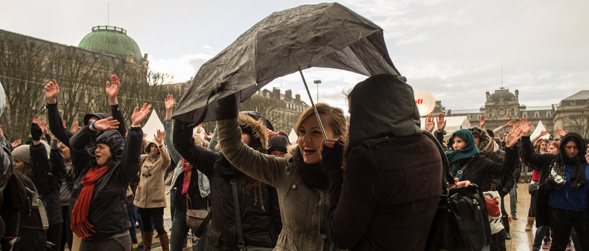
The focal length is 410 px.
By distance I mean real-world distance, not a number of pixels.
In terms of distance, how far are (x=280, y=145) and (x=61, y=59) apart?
26.6 metres

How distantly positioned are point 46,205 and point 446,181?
5215mm

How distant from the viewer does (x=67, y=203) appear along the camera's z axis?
19.4 ft

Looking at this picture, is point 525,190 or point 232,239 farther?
point 525,190

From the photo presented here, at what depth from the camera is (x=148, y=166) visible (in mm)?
6613

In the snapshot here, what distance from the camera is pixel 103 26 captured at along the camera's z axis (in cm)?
5038

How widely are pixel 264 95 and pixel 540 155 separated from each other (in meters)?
65.4

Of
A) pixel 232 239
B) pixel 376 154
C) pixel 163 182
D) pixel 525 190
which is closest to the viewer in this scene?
pixel 376 154

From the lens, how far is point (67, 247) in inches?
286

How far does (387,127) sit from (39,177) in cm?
487

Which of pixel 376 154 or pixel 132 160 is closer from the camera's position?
pixel 376 154

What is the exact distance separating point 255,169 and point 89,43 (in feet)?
178

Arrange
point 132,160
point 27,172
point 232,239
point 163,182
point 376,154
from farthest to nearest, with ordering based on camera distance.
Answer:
point 163,182 → point 27,172 → point 132,160 → point 232,239 → point 376,154

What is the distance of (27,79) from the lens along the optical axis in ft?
78.3

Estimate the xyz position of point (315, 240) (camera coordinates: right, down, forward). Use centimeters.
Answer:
(14, 75, 265)

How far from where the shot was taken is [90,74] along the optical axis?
1166 inches

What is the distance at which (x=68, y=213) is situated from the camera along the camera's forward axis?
19.0ft

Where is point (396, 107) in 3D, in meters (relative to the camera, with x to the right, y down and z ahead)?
(0.48, -0.08, 1.92)

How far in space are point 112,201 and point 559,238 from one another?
534 cm

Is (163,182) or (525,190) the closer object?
(163,182)

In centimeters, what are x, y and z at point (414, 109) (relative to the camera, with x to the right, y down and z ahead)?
(58, -8, 198)

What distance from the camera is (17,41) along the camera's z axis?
23750mm

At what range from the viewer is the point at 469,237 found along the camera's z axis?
200 centimetres
